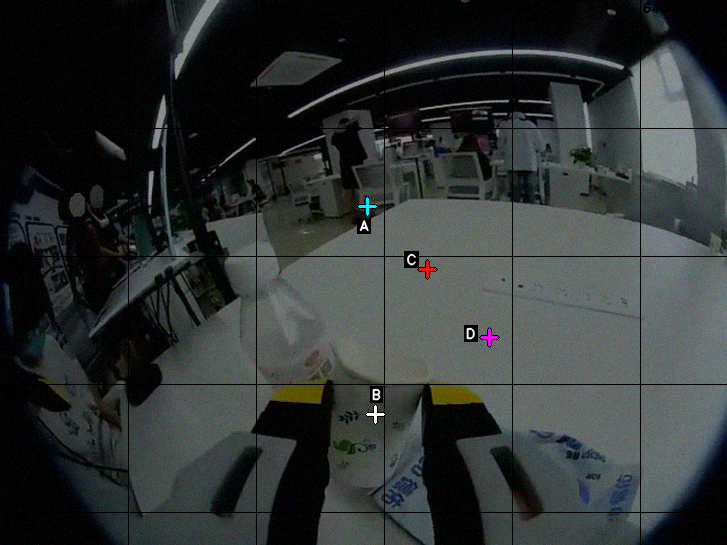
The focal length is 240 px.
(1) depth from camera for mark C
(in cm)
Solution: About 43.0 cm
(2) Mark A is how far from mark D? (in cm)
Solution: About 263.9 cm
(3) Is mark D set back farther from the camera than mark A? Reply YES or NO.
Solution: NO
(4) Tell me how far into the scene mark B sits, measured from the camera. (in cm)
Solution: About 9.6 cm
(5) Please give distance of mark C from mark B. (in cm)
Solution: About 35.7 cm
